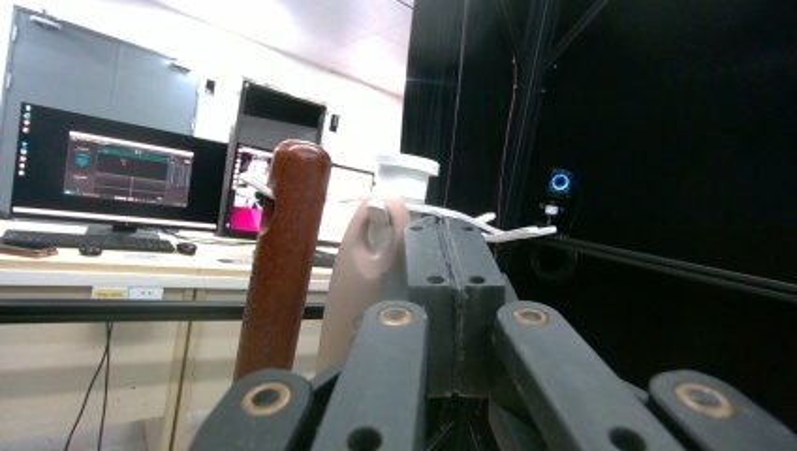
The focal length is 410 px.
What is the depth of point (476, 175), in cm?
136.7
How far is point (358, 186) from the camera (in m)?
1.79
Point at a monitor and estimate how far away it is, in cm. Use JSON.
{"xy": [123, 175], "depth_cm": 136.0}
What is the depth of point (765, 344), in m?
0.89
